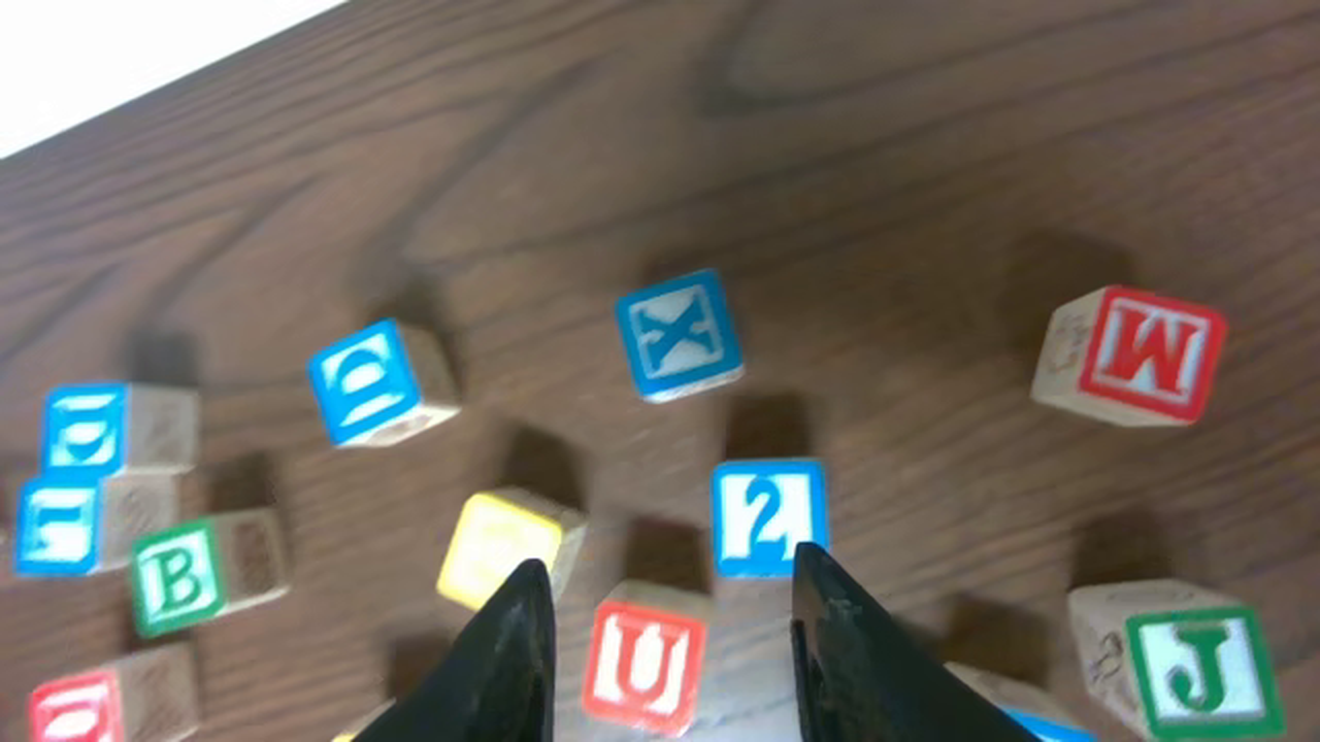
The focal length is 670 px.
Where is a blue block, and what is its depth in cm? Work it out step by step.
Location: (768, 493)
Opposite edges: (767, 461), (774, 576)
Size in pixels = sqrt((774 - 767)**2 + (576 - 461)**2) = 115 px
Physical size ~ 3.1 cm
Depth = focal length * physical size / size in pixels = 670 * 3.1 / 115 = 18.1 cm
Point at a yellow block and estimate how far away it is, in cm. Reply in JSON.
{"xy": [506, 534], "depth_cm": 19.2}
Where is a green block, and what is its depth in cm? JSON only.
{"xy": [1203, 670], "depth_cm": 16.2}
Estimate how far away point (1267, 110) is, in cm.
20.5
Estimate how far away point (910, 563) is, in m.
0.204
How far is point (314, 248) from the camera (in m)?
0.248
